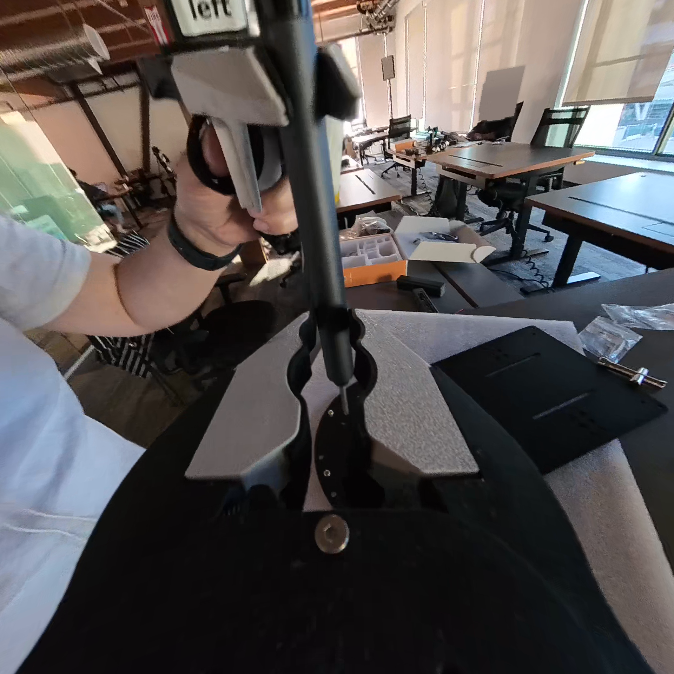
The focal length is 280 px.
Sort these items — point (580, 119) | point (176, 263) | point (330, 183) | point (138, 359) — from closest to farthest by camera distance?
point (330, 183)
point (176, 263)
point (138, 359)
point (580, 119)

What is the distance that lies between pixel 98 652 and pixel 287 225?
200 mm

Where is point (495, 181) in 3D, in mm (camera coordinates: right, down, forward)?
(1230, -1206, 2195)

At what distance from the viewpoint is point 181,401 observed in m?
1.82

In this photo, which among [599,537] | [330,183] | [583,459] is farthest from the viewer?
[583,459]

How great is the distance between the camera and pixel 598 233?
1401 mm

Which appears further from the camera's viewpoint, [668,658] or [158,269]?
[158,269]

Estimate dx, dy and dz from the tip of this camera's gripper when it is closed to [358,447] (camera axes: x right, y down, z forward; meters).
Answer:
(0.020, 0.108, 0.089)

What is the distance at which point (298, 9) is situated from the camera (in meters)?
0.08

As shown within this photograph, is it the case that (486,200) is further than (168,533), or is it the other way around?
(486,200)

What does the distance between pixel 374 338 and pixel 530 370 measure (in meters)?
0.25

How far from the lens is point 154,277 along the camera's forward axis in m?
0.31

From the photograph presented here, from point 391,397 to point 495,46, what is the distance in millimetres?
6588

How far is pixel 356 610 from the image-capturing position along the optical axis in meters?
0.04

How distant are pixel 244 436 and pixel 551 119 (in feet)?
11.31

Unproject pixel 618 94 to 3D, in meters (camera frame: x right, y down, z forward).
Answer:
(3.009, -2.592, 3.024)

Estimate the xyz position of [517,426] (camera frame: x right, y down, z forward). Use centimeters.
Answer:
(15.1, 7.5, 23.6)

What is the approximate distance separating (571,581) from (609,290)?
0.45 metres

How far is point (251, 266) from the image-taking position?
11.461ft

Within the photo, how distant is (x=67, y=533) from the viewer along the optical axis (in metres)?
0.21

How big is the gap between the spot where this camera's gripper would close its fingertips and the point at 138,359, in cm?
166.1

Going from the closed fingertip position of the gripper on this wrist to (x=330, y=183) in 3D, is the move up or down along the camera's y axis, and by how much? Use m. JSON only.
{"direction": "up", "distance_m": 0.044}

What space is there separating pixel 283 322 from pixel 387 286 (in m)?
1.38

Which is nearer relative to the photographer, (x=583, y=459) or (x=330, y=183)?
(x=330, y=183)

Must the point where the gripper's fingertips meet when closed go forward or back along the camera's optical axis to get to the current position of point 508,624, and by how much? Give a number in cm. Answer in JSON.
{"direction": "back", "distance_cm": 11.3}

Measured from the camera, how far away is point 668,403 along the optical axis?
0.24m

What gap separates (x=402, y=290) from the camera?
3.644 ft
